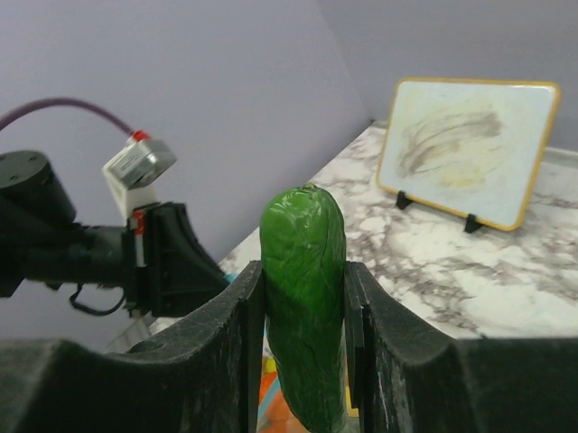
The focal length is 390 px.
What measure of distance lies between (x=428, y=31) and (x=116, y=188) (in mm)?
597

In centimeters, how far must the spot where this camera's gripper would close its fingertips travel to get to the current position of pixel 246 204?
78.2

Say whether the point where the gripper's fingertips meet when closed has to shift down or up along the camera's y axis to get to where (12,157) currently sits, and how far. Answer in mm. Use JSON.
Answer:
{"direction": "up", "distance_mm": 68}

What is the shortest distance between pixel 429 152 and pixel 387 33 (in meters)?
0.279

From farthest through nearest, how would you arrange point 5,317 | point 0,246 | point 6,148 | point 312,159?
point 312,159, point 5,317, point 6,148, point 0,246

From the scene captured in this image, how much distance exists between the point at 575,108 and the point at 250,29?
2.008 feet

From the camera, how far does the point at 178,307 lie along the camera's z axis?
0.372m

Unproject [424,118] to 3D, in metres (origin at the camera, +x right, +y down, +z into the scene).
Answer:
(0.234, -0.169, 0.657)

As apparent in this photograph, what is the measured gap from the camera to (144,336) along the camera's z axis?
83.0 cm

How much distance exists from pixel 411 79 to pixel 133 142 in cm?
52.1

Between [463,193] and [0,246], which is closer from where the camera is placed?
[0,246]

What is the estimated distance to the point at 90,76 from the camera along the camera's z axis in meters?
0.702

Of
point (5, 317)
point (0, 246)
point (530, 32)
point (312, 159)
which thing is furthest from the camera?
point (312, 159)

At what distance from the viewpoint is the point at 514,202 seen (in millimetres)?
522

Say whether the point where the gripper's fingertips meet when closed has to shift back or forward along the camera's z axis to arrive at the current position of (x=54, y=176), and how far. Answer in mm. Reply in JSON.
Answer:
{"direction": "forward", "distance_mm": 195}

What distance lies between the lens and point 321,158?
989 mm

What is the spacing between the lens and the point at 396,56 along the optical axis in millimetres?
782

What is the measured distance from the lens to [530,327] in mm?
448

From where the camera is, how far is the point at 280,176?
3.105ft

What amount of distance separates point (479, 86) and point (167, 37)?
0.554 m

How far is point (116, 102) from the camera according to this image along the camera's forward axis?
73.1 centimetres

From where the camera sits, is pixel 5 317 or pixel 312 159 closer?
pixel 5 317

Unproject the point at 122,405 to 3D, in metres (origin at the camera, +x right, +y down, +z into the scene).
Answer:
(-0.020, 0.023, 0.049)

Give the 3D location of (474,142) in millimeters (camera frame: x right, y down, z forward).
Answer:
(286, -113, 577)

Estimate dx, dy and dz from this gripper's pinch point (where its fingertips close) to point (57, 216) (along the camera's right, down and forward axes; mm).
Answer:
(-202, -19, 198)

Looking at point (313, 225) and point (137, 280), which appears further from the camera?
point (137, 280)
